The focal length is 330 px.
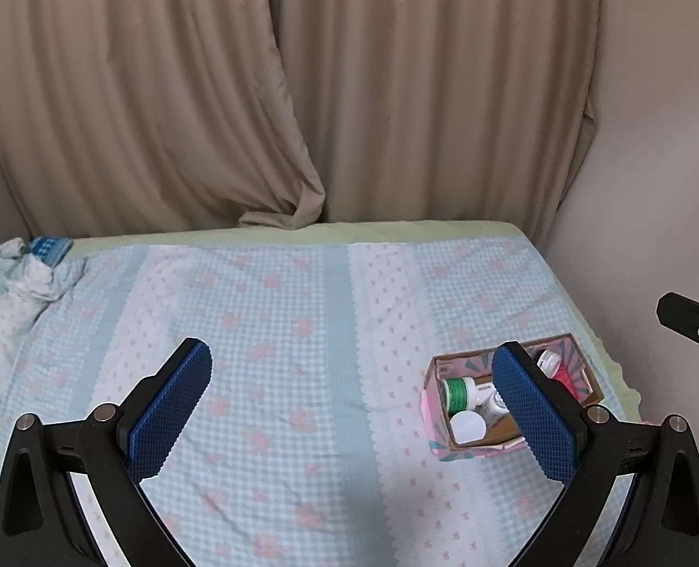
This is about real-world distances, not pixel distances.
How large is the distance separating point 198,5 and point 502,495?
1241 mm

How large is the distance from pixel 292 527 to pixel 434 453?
0.290 meters

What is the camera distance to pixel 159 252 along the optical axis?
920 mm

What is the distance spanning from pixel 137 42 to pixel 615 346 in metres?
1.616

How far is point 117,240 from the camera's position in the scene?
3.184ft

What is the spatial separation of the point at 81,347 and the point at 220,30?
883mm

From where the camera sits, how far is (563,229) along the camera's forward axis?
96.5cm

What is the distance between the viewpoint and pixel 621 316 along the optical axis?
723mm

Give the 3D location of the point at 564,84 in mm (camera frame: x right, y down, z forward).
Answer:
(605, -539, 665)

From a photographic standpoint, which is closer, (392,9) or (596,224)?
(392,9)

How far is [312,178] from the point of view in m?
0.908

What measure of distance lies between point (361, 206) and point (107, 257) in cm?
86.5

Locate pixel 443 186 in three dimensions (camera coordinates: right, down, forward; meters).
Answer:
(0.297, -0.301, 0.987)

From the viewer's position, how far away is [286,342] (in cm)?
74.4

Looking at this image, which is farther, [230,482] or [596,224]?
[596,224]

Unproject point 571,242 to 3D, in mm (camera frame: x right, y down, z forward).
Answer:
(737, -118, 931)

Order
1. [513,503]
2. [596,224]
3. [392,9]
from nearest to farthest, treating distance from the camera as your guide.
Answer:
[513,503]
[392,9]
[596,224]

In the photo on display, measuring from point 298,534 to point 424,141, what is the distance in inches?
38.29

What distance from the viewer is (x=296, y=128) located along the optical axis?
0.785 m

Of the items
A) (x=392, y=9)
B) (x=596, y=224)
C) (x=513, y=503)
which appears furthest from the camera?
(x=596, y=224)

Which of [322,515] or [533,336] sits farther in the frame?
[533,336]

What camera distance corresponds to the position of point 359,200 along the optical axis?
1015 mm

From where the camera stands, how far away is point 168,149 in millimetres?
835
